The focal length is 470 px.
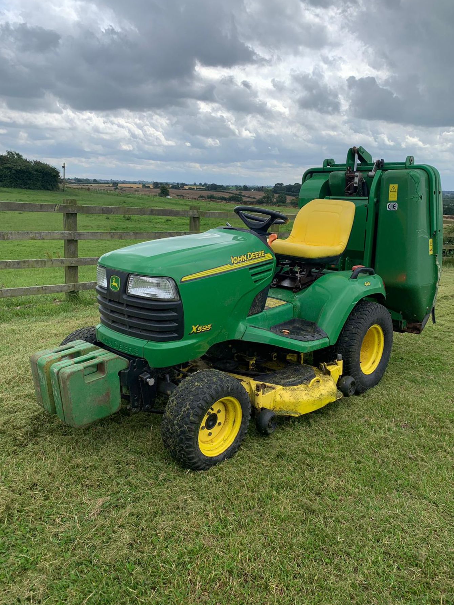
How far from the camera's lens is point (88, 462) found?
9.61 feet

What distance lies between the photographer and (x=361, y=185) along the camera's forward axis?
474 centimetres

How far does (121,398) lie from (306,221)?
240 cm

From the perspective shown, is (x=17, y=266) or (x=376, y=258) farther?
(x=17, y=266)

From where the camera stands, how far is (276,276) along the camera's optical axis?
4.23 metres

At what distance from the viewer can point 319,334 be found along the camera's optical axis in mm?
3697

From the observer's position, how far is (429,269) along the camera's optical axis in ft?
14.9

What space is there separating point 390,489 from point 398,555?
0.53 meters

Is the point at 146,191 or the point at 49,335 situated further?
the point at 146,191

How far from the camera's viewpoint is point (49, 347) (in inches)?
198

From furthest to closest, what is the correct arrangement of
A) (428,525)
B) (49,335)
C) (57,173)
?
(57,173) → (49,335) → (428,525)

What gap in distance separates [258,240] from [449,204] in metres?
10.4

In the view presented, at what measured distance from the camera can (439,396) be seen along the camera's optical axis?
13.6ft

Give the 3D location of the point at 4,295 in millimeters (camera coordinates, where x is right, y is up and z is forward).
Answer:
(-2999, 92, 6321)

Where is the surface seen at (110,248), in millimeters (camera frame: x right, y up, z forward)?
(-4331, 2034, 17389)

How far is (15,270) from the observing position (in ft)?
42.7

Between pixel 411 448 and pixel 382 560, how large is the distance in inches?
45.2

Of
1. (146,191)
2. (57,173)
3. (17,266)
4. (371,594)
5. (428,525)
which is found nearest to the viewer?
(371,594)

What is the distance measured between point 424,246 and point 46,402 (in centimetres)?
355

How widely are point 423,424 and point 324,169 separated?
2977mm

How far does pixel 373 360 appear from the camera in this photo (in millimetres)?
4377

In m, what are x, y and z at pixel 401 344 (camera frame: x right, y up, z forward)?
(2.12, -0.51, 5.63)

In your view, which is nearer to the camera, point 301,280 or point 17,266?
point 301,280
